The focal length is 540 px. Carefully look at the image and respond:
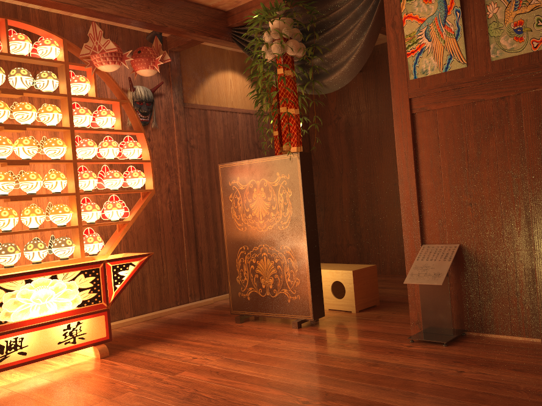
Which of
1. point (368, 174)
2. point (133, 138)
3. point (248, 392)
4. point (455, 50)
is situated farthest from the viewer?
point (368, 174)

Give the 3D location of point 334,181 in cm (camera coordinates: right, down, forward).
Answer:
(76, -26, 635)

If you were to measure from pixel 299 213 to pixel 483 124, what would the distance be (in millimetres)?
1373

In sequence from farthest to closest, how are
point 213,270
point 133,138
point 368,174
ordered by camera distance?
point 368,174, point 213,270, point 133,138

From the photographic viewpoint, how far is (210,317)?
4.49 meters

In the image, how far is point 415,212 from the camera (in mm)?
3438

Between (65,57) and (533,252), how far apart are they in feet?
10.5

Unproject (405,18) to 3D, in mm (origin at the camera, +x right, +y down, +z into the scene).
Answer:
(852, -1169, 3373)

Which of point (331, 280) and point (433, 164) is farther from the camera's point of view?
point (331, 280)

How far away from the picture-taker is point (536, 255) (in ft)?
9.72

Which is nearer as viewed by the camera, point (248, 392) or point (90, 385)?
point (248, 392)

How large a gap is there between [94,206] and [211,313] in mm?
1470

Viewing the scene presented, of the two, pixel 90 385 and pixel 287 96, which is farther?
pixel 287 96

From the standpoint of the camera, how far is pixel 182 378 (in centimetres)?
295

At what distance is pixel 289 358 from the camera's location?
3126 mm

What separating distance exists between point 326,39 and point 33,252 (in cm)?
246

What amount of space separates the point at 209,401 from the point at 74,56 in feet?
10.1

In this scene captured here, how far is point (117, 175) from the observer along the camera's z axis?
154 inches

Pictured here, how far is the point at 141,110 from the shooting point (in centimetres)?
476

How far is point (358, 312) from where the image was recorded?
164 inches

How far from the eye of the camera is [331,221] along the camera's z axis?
6.41 m

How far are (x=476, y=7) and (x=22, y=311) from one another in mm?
3214

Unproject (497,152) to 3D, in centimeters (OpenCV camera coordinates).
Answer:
(132, -30, 308)
